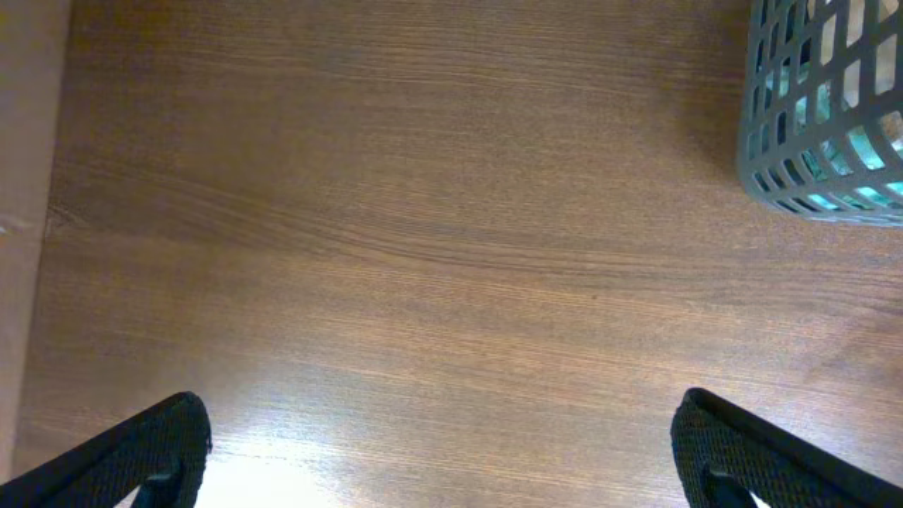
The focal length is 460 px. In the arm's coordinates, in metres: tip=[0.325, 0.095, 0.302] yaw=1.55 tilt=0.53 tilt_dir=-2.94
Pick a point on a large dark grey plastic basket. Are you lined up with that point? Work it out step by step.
Large dark grey plastic basket: at (820, 155)
Where the gripper would land: (498, 314)
Gap right in the picture ≈ 0.182 m
Gap up in the picture ≈ 0.099 m
Picture right, in the arm's axes = (cos(yaw), sin(yaw)) = (cos(1.55), sin(1.55)) = (0.021, 1.000)
Picture up, in the arm's axes = (-sin(yaw), cos(yaw)) = (-1.000, 0.021)
Move = gap right × picture right + gap up × picture up = 0.182 × (0.021, 1.000) + 0.099 × (-1.000, 0.021) = (-0.095, 0.184) m
New position = tip + move = (0.325, 0.095) + (-0.095, 0.184) = (0.230, 0.279) m
Distance to move = √((-0.095)² + 0.184²) = 0.207 m
Lined up (within 0.02 m)? 0.207 ≥ 0.02, so no
